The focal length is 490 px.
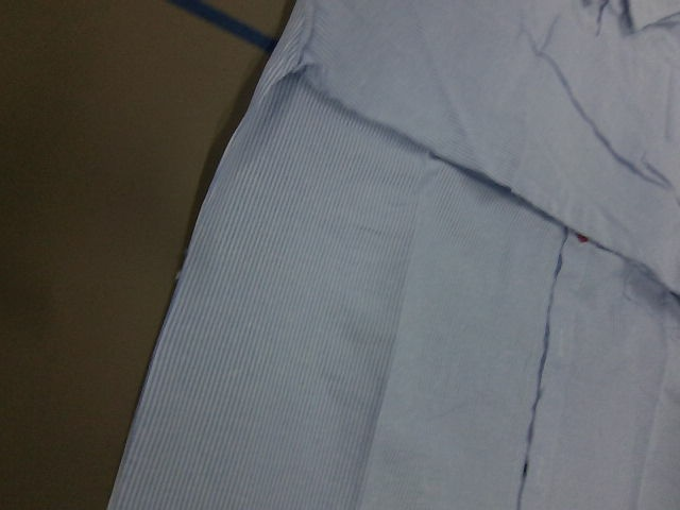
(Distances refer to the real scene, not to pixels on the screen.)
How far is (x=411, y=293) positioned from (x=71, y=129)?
0.21 m

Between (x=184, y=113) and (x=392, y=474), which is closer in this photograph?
(x=184, y=113)

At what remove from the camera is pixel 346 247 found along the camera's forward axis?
0.30 metres

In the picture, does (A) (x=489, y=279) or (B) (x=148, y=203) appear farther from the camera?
(A) (x=489, y=279)

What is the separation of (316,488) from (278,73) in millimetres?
231

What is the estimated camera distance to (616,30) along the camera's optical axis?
1.395 feet

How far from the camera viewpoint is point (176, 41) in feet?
0.86

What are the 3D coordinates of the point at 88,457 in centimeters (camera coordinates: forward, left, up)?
(22.9, 11.7, -9.3)

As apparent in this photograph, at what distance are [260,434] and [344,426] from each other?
0.166ft

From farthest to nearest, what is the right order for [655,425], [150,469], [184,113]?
[655,425]
[184,113]
[150,469]

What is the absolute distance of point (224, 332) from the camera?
26.0 cm

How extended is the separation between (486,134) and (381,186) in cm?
9.3

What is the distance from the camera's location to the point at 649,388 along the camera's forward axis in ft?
1.36

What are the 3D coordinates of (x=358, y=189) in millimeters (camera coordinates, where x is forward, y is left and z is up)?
(304, -11, 42)

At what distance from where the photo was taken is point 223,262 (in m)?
0.26

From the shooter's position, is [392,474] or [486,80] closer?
[392,474]

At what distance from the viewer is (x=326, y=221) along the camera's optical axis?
29.2 centimetres

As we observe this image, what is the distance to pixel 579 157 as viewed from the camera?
1.278ft

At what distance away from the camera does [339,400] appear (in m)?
0.29

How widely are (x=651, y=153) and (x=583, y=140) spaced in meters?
0.09

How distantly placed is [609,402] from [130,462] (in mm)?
348

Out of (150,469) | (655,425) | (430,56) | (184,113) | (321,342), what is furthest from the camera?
(655,425)

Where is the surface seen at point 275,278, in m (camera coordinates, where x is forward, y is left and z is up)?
(0.275, 0.036, -0.012)
